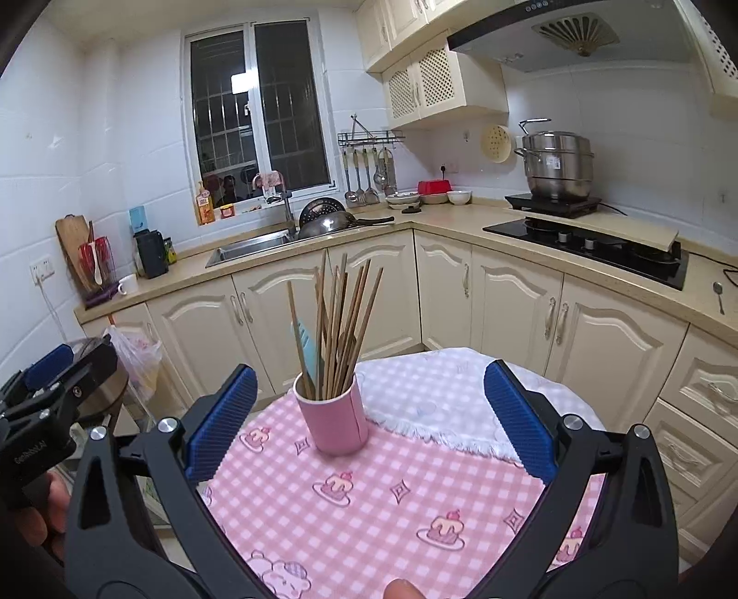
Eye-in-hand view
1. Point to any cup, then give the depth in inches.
x=333, y=418, 12.3 in
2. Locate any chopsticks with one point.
x=340, y=319
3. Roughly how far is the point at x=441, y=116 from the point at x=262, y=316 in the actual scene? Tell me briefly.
Somewhere around 54.6 in.
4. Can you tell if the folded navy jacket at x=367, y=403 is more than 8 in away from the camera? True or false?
I'd need a view that shows the folded navy jacket, and this one doesn't.
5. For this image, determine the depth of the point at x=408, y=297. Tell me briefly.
Around 58.3 in.
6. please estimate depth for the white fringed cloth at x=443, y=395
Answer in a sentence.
That's 16.5 in.
